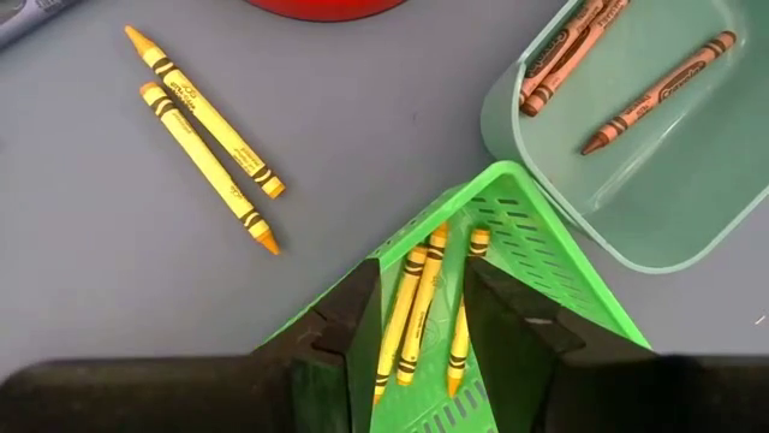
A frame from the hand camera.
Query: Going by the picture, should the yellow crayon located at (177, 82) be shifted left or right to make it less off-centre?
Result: right
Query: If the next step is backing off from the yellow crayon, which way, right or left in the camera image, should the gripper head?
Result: right
